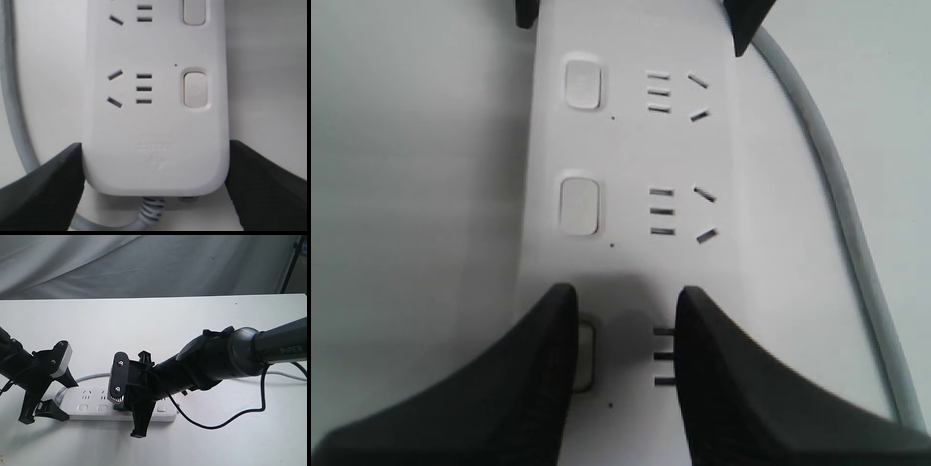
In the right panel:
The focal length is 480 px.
1. how far is the switch @ [587, 355] away from the gripper tips
It's 0.014 metres.
